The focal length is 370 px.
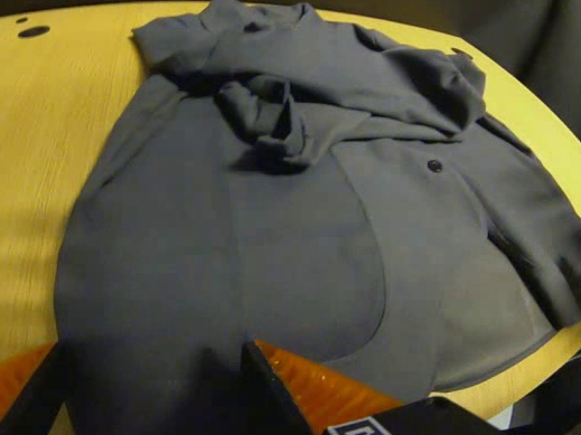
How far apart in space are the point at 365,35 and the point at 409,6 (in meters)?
0.33

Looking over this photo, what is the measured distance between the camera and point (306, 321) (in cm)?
19.1

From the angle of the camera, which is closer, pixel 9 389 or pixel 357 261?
pixel 9 389

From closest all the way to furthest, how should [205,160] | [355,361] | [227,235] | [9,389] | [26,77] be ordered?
[9,389], [355,361], [227,235], [205,160], [26,77]

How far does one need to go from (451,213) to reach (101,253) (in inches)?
10.10

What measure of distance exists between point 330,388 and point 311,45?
14.22 inches

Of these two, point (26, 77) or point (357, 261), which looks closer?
point (357, 261)

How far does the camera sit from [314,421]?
0.09 meters

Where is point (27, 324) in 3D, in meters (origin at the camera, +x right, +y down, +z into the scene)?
(-0.138, 0.074, 0.151)

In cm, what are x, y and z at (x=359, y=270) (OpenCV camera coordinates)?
(4.5, 3.6, 22.0)

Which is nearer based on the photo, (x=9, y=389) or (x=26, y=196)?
(x=9, y=389)

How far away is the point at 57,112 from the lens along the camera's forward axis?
0.892 ft

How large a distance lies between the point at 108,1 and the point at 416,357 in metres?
0.72

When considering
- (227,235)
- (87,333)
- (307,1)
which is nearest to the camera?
(87,333)

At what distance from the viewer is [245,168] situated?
25.6 centimetres

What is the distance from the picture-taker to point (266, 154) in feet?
0.88

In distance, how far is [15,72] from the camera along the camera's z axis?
12.12 inches

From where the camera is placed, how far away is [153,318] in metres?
0.17

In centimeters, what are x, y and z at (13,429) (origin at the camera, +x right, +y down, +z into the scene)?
(-6.5, 7.0, 5.9)

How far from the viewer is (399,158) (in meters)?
0.30

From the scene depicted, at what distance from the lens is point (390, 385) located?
6.92 inches

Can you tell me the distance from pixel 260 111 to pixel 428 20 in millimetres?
698

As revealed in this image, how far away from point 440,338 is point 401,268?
58mm
